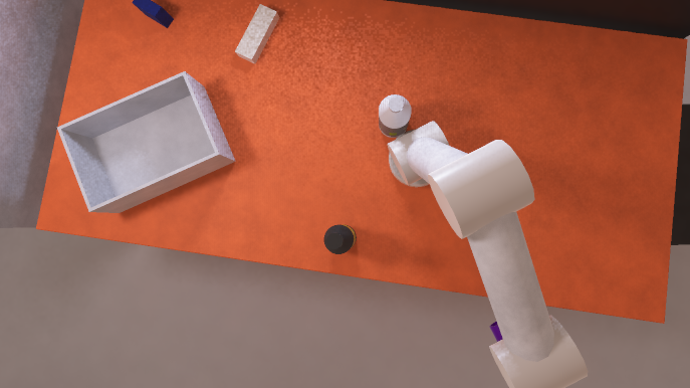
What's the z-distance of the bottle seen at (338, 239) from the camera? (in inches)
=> 36.0
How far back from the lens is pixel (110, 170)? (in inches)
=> 46.8
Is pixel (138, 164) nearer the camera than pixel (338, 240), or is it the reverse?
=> pixel (338, 240)
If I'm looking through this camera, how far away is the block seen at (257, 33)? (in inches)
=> 45.4
